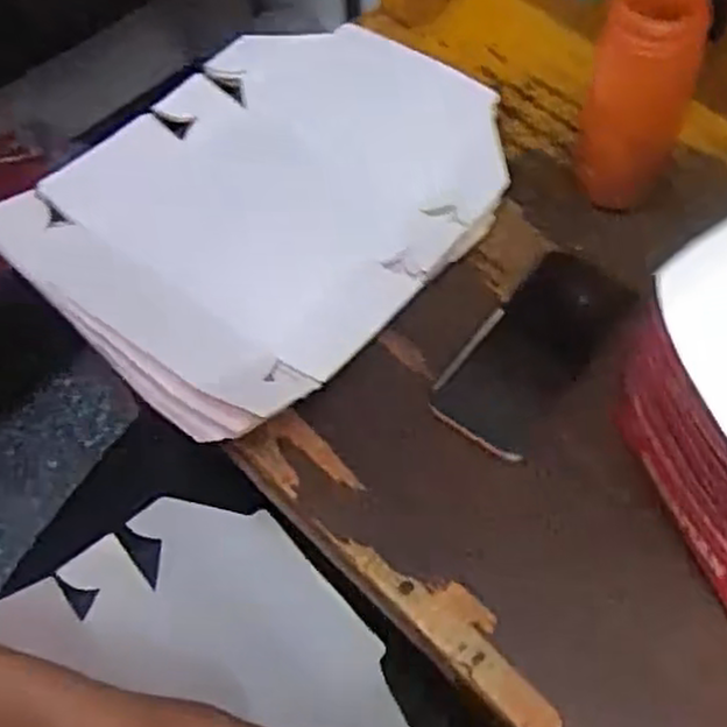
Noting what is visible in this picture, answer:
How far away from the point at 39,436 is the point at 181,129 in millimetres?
945

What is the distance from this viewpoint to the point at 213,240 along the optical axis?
0.67 metres

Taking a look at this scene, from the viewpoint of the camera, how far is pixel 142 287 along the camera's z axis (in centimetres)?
64.3

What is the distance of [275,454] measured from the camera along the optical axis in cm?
56.6

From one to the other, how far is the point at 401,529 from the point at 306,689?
0.21m

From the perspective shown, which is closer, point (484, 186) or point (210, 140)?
point (484, 186)

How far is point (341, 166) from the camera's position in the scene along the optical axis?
695mm

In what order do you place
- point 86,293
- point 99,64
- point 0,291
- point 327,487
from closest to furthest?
point 327,487
point 86,293
point 99,64
point 0,291

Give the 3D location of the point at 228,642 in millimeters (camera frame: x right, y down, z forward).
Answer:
(-111, 231, 705)

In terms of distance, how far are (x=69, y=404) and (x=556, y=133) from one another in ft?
3.53

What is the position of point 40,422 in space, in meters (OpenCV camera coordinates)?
(-0.561, 0.103, 1.506)

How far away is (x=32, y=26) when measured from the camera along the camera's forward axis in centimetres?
131.7

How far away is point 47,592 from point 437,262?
381 mm

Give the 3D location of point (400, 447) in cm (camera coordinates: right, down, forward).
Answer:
(2.6, 5.8, 58.5)

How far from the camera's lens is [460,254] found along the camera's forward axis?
644 millimetres

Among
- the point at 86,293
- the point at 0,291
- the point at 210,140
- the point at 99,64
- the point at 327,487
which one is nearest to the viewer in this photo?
the point at 327,487

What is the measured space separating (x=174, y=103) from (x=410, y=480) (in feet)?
1.28

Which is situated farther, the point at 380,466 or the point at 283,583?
the point at 283,583

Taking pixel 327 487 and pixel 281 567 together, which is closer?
pixel 327 487

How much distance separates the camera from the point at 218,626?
70.8cm

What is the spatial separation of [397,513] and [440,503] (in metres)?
0.03

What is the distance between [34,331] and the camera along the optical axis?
4.886ft

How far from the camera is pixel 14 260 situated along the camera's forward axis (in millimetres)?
644
